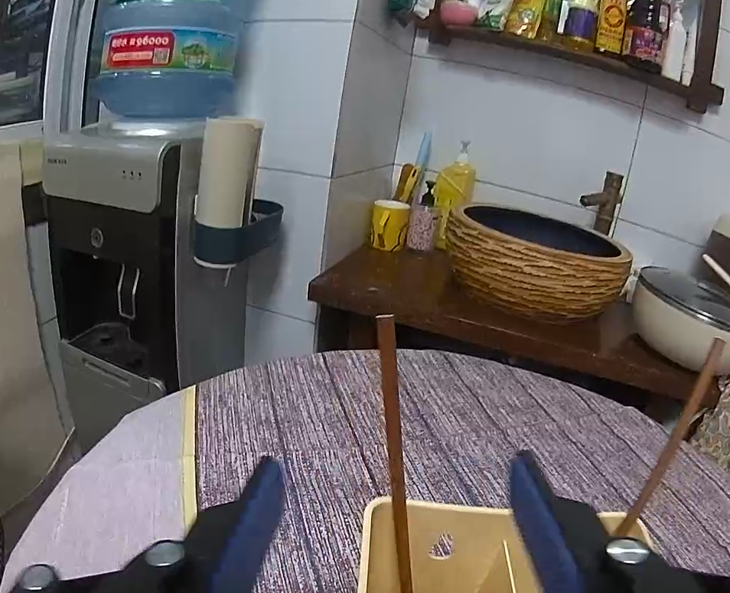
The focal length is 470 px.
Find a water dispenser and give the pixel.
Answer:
(125,253)

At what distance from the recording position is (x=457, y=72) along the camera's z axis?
1067mm

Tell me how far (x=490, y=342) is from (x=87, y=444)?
908 millimetres

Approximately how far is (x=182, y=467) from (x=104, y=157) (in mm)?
515

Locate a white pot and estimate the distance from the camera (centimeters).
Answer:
(690,323), 65.0 centimeters

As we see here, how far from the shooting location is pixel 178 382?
0.797 meters

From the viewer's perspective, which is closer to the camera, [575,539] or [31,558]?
[575,539]

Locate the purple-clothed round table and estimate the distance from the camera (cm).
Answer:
[317,439], 45.1 cm

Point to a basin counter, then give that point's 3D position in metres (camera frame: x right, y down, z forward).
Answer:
(420,291), at (0.103, -0.010, 0.871)

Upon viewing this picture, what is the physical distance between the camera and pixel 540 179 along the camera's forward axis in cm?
108.3

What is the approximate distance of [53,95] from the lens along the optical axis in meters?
0.713

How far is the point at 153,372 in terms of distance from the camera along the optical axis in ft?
2.580

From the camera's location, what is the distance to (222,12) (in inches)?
25.64

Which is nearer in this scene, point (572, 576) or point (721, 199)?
point (572, 576)

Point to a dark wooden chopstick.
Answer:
[394,439]

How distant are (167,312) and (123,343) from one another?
198 mm

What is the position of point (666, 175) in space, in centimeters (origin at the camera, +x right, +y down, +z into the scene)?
(74.1, -32.1, 96.8)

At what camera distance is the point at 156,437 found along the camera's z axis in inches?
16.07

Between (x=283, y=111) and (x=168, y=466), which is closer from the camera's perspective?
(x=168, y=466)

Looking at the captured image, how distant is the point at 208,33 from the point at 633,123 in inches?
37.52

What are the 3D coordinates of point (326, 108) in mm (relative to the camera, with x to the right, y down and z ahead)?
(-73, -342, 802)

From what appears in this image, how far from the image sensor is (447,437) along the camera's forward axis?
0.477 metres
